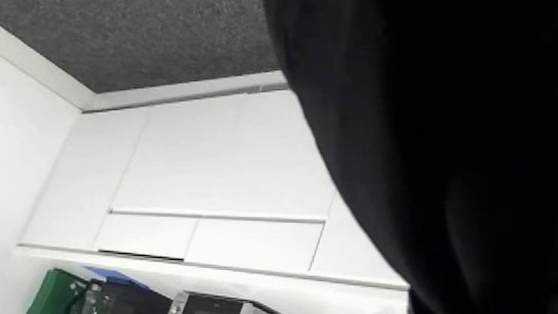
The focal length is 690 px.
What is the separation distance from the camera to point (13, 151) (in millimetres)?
3306

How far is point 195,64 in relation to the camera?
297.8 cm

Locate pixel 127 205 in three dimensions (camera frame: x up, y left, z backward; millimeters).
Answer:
(-203, 612, -2870)

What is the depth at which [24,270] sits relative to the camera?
10.860 feet

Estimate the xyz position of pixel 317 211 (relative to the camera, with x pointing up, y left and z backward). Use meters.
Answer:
(-0.172, -0.125, -2.157)

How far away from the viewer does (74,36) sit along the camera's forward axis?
123.18 inches

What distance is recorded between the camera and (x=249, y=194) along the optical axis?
2.412m

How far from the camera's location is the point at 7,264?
3.258 meters

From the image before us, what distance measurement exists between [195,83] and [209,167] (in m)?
0.596

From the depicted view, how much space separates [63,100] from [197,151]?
1.081 meters

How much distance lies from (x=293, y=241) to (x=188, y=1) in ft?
3.198

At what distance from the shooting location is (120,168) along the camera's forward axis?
3047 mm

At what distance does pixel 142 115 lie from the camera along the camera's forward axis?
10.296 feet

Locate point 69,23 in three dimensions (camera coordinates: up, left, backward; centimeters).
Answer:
(54.9, 86.6, -303.2)

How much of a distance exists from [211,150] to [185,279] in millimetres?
508

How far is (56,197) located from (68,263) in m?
0.358

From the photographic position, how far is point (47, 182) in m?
3.403

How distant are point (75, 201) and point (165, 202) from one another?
0.638 metres
